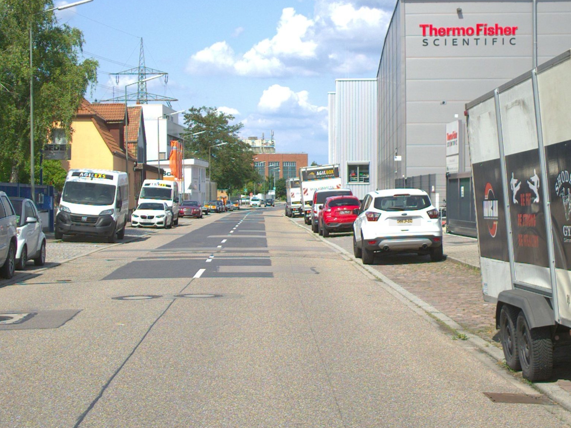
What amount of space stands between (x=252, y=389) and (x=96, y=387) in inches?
50.8

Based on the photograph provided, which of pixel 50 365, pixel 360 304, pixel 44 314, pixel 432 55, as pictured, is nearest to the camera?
pixel 50 365

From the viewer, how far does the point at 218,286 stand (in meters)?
21.7

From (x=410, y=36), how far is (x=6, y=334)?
4646cm

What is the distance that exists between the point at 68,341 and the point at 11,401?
4000mm

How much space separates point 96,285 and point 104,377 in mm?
11549

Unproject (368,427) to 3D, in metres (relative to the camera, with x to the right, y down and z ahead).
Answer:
(0.57, 1.46, 8.76)

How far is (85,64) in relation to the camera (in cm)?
4969

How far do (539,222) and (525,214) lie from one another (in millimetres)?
800

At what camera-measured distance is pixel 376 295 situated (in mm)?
20667

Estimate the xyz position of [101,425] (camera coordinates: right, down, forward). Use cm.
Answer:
(-126, 144, 865)

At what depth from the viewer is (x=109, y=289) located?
70.1 ft

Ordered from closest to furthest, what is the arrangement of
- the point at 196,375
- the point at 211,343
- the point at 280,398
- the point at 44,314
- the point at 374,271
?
the point at 280,398 < the point at 196,375 < the point at 211,343 < the point at 44,314 < the point at 374,271

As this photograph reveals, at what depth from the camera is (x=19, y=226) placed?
2416cm

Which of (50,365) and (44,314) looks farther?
(44,314)

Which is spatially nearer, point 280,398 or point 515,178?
point 280,398

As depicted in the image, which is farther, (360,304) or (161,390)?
(360,304)

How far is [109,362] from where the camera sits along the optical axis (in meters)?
11.9

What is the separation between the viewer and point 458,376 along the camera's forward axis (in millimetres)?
11484

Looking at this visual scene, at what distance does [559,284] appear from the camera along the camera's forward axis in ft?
34.8

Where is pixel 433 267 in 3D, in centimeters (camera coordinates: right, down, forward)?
(320, 115, 2746)

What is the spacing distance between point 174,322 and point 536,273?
17.8ft

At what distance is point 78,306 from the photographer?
1818cm
